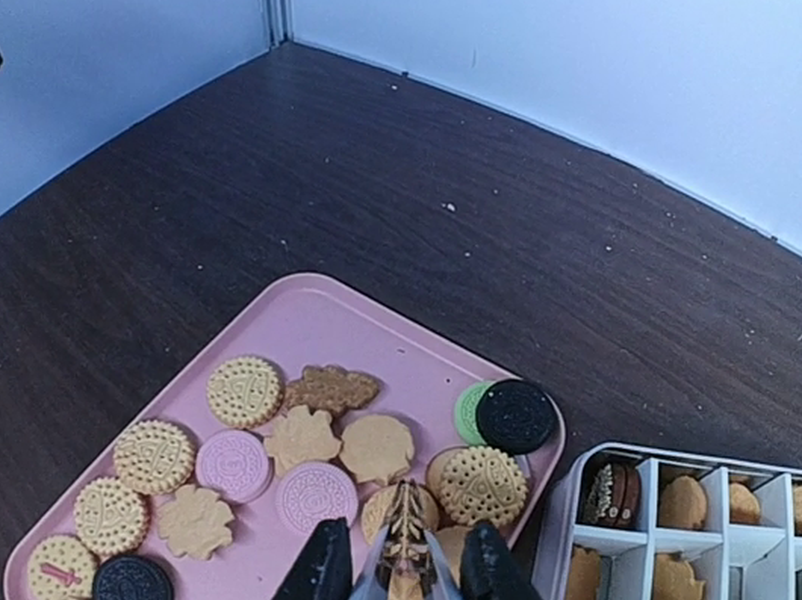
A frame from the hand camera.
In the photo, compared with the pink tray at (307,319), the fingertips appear lower.
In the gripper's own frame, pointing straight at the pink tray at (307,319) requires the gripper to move down.
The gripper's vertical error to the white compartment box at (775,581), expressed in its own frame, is 140 mm down.
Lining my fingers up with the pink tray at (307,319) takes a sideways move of 63 mm left.
